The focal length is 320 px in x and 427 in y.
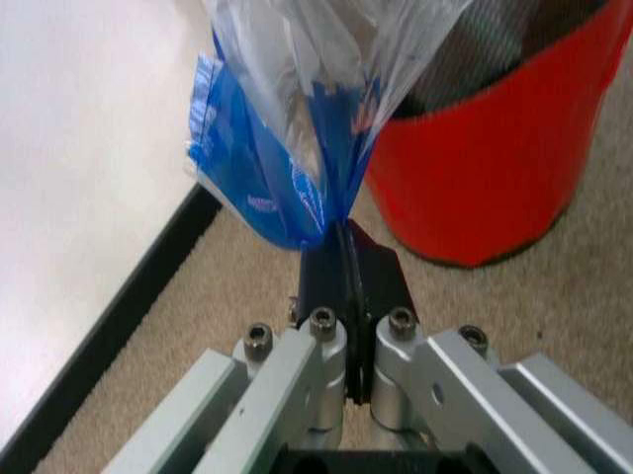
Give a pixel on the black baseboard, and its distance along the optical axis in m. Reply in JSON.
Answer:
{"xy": [109, 335], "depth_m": 0.439}

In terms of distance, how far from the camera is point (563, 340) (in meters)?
0.243

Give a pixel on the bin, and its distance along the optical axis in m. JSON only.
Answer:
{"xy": [486, 168], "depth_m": 0.205}

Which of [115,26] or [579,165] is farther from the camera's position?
[115,26]

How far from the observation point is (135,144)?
0.389 meters

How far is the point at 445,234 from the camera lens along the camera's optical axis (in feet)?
0.857

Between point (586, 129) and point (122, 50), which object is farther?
point (122, 50)

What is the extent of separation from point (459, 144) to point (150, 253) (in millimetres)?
402

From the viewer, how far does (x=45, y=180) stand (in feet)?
1.148

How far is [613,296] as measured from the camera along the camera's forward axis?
24.0cm

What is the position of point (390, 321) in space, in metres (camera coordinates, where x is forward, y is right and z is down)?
(0.091, 0.021, 0.017)

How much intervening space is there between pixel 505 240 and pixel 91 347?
50.0 cm

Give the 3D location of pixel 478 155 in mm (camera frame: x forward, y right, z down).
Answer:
(199, 101, -40)

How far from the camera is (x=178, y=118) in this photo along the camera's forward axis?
408 mm

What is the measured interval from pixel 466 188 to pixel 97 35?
0.377 m

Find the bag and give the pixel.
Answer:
[287, 127]

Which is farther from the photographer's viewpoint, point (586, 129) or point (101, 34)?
point (101, 34)

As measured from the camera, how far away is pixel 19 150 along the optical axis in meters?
0.329

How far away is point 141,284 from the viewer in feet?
1.456

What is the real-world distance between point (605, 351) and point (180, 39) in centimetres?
46.3
